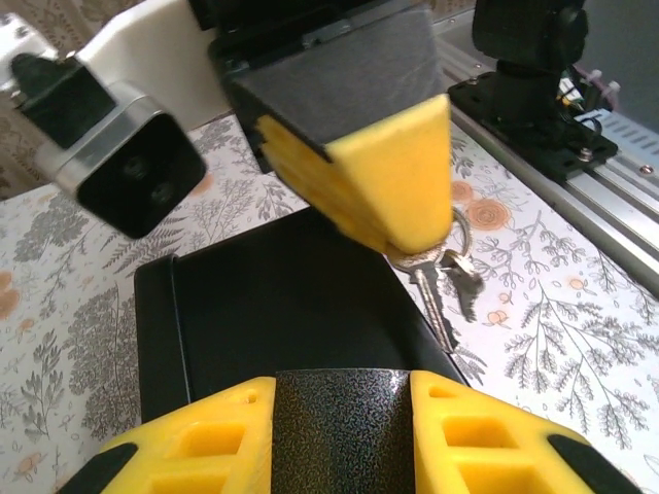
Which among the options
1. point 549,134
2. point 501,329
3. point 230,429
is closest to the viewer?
point 230,429

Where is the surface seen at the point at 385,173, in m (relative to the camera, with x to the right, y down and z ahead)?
(0.013, -0.019, 0.103)

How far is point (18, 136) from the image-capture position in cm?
55.6

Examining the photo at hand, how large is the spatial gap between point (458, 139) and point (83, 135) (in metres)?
0.395

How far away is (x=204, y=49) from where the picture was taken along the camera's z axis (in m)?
0.139

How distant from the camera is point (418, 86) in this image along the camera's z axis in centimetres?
10.4

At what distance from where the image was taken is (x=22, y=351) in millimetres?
369

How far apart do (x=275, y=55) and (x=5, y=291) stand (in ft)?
1.529

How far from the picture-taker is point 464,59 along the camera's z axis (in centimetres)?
54.7

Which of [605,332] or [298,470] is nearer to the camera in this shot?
[298,470]

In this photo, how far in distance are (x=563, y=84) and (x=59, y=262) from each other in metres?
0.603

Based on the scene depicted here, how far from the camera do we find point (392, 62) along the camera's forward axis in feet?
0.351

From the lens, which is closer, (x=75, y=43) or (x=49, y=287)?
(x=49, y=287)

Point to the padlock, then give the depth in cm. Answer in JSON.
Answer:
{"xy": [342, 433], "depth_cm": 8.0}

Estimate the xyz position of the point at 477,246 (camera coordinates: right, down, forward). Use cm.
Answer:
(12.4, -0.1, 34.4)

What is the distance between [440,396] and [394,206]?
4.9 centimetres

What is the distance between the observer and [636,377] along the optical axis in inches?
9.97

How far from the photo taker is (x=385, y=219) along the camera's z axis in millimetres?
107
